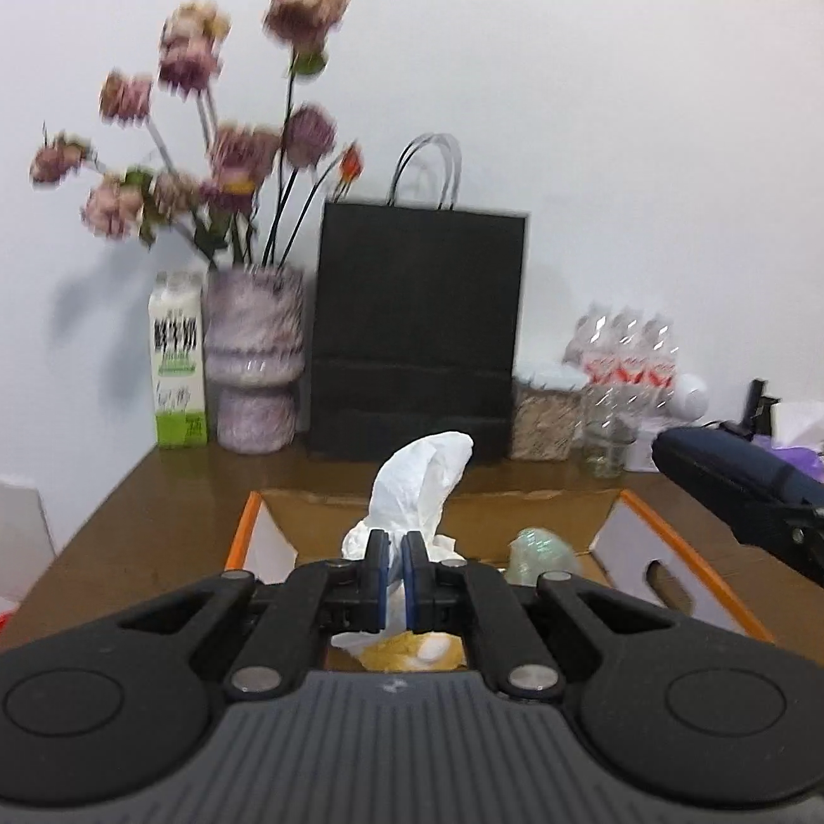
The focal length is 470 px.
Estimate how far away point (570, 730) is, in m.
0.048
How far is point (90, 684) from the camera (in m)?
0.049
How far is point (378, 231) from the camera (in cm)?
53.3
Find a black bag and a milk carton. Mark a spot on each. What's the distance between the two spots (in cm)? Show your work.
Black bag: pixel (416, 290), depth ~ 55.5 cm
Milk carton: pixel (176, 302), depth ~ 55.2 cm
Gap in the image plane ~ 30.8 cm
Depth gap = 55.5 - 55.2 = 0.3 cm
Total distance = sqrt(gap in the image plane**2 + depth gap**2) = sqrt(30.8**2 + 0.3**2) = 30.8 cm
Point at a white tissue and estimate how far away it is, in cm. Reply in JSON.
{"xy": [412, 487], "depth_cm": 16.4}
